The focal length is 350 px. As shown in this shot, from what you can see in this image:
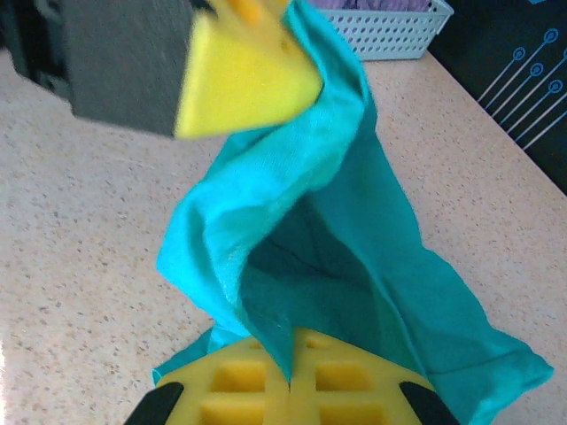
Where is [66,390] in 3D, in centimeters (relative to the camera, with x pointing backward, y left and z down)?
(-24.0, 15.3, 12.2)

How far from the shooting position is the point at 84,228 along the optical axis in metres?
0.31

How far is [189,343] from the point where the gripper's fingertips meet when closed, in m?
0.21

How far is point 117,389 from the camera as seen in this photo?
0.25 meters

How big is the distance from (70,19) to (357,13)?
18.87 inches

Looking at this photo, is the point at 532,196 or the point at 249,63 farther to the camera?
the point at 532,196

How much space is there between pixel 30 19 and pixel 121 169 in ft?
0.90

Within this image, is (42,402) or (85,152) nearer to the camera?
(42,402)

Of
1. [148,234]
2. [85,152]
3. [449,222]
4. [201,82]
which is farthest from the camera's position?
[449,222]

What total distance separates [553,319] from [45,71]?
0.47 m

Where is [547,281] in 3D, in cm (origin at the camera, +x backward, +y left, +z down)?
(-39.3, -30.1, 7.5)

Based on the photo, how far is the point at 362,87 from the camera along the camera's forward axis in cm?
9.1

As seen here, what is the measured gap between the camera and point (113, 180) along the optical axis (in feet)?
1.11

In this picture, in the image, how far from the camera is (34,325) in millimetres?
257

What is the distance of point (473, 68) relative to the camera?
1.862ft

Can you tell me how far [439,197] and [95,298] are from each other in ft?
1.26

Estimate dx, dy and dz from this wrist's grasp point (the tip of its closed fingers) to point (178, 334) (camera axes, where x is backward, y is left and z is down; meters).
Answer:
(-0.183, 0.086, 0.060)

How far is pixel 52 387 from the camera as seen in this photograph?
0.24 metres

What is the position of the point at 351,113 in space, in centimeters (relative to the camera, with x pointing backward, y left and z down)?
(-9.2, -1.8, -2.7)

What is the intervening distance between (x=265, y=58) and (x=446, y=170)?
0.44 metres

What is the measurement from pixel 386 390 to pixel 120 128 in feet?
1.29

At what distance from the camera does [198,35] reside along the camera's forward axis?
6.9 cm

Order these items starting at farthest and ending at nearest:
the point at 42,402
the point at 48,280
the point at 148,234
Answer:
the point at 148,234
the point at 48,280
the point at 42,402

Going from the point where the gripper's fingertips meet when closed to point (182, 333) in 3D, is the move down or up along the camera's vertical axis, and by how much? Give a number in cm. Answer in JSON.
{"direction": "down", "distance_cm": 6.0}

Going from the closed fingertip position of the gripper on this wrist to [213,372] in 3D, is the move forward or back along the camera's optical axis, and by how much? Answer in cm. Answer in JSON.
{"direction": "back", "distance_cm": 2.5}

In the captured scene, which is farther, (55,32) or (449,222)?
(449,222)

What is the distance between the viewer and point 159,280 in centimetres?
29.6
